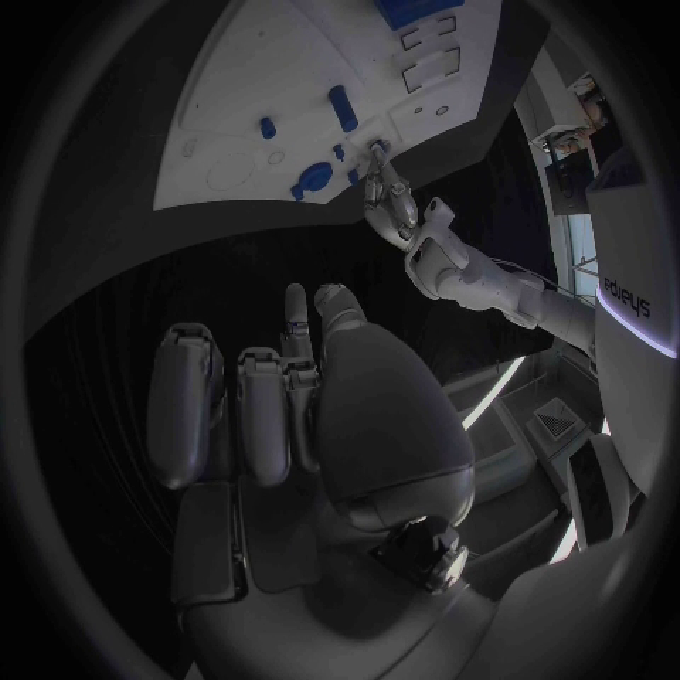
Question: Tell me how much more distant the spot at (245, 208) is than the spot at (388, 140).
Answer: 39 mm

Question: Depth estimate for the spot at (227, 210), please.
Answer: 261 mm

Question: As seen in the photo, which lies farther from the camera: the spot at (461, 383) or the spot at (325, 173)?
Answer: the spot at (461, 383)

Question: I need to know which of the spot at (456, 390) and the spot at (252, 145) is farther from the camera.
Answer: the spot at (456, 390)

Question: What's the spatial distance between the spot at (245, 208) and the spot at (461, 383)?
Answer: 3143 mm

